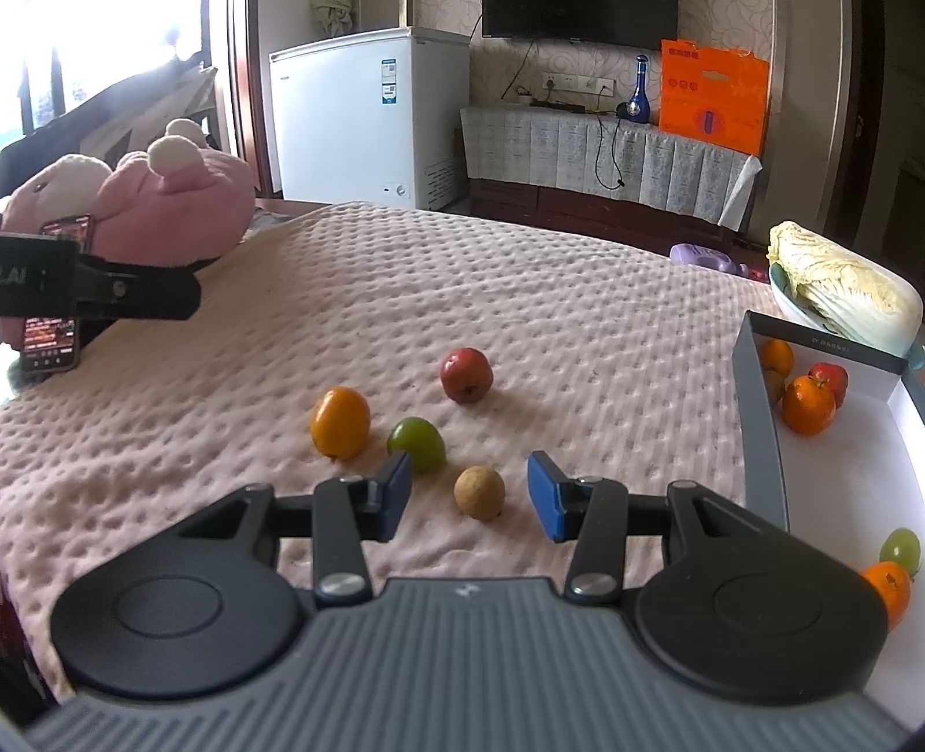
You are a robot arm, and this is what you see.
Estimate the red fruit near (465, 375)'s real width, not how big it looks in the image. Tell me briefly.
Probably around 3.0 cm.

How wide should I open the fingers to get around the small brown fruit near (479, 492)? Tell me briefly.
Looks like 2.4 cm.

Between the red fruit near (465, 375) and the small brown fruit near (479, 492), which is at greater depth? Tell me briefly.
Probably the red fruit.

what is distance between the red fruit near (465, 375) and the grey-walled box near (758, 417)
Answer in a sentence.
The distance is about 17.2 cm.

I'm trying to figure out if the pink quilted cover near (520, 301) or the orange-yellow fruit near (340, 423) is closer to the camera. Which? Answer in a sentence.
The orange-yellow fruit is closest.

